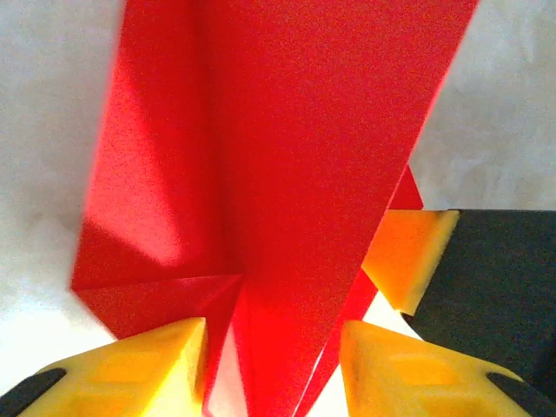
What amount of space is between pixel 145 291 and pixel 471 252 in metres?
0.091

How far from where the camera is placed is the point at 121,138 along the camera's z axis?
0.300 ft

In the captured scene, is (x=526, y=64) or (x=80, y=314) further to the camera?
(x=526, y=64)

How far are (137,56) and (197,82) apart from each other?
0.054 feet

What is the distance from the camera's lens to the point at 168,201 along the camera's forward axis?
0.325ft

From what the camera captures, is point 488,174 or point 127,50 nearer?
point 127,50

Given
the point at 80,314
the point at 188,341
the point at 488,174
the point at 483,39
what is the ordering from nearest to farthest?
the point at 188,341 < the point at 80,314 < the point at 483,39 < the point at 488,174

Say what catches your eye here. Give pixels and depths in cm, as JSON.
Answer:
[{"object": "pale bench", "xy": [504, 104], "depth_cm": 15.3}]

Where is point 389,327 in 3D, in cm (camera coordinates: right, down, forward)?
(5.4, 5.4, 15.7)

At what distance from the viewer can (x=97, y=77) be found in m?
0.087

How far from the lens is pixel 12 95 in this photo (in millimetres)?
81

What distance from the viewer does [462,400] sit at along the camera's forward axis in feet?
0.188

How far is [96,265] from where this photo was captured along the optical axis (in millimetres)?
96

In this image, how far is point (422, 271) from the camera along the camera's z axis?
3.80 inches

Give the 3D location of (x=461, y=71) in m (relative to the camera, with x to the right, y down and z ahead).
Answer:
(0.077, -0.057, 0.138)

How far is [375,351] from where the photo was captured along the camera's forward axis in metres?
0.071

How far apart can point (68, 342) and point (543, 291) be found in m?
0.130
